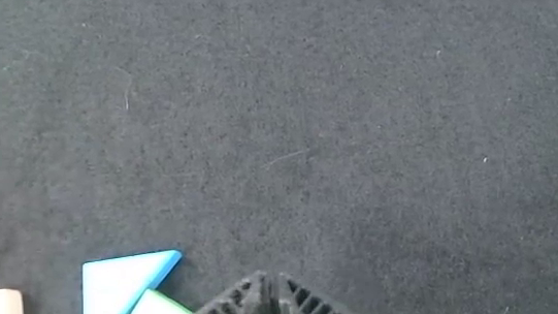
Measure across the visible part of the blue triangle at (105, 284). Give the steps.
True size ~ 2.4 cm
Endpoints: (83, 265), (132, 306)
Size in the image = sqrt((132 - 83)**2 + (306 - 265)**2) = 64 px
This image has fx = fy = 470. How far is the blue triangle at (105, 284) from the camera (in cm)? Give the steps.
Distance = focal length * true size / size in the image = 470 * 2.4 / 64 = 17.6 cm
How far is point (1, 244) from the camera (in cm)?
18.3
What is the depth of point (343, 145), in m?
0.179
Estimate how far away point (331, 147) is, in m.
0.179
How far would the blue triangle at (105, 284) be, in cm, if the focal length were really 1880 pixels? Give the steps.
Distance = focal length * true size / size in the image = 1880 * 2.4 / 64 = 70.5 cm
